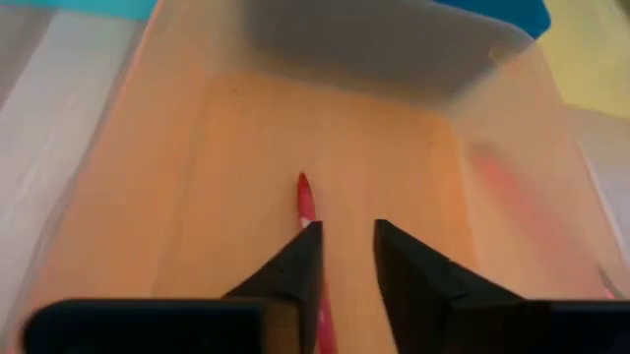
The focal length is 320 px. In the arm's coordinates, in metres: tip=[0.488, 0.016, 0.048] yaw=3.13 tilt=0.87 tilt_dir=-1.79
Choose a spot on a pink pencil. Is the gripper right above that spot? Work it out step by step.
Pink pencil: pixel (327, 339)
Going straight down, the gripper lands at: (311, 267)
Offset right in the image ≈ 0.006 m
Offset up in the image ≈ -0.033 m
Image right, in the arm's axes = (cos(yaw), sin(yaw)) = (cos(3.13), sin(3.13)) = (-1.000, 0.012)
Image up, in the arm's axes = (-sin(yaw), cos(yaw)) = (-0.012, -1.000)
Move = offset right × image right + offset up × image up = 0.006 × (-1.000, 0.012) + (-0.033) × (-0.012, -1.000) = (-0.006, 0.033) m
Target = tip + move = (0.488, 0.016) + (-0.006, 0.033) = (0.482, 0.049) m
Length of the move = √((-0.006)² + 0.033²) = 0.034 m
Lined up (within 0.02 m)? 0.034 ≥ 0.02, so no
